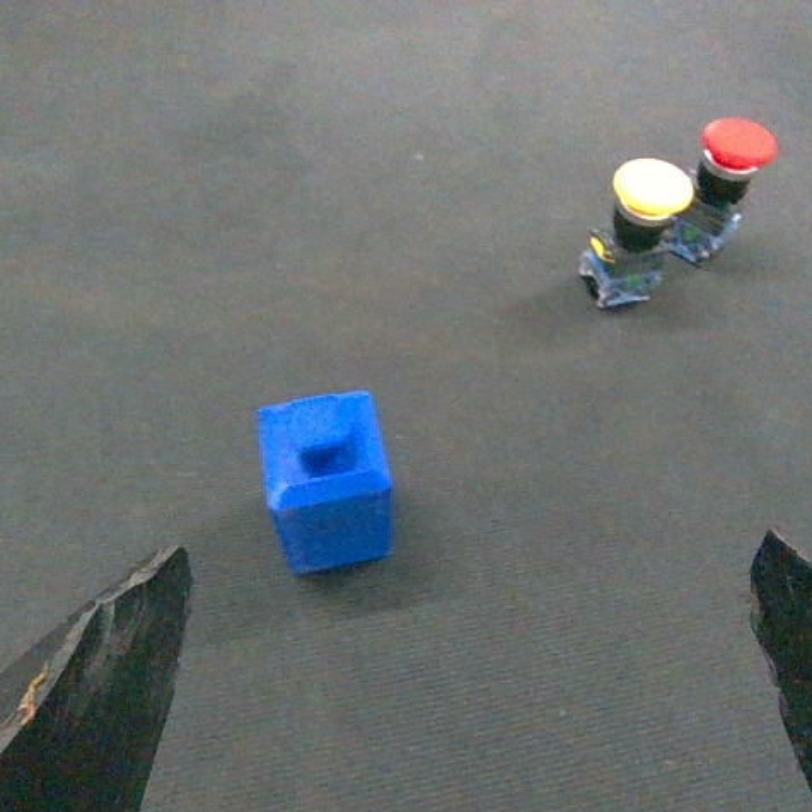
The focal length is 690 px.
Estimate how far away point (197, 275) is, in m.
0.409
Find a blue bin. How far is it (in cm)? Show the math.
Position in the image: (321, 447)
Edges: (267, 493), (387, 469)
Size in pixels = √((387 - 267)² + (493 - 469)²) = 122 px
Actual size ≈ 4.4 cm
Depth = focal length · actual size / size in pixels = 690 · 4.4 / 122 = 24.9 cm
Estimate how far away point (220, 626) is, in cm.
28.8
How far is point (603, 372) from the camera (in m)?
0.370
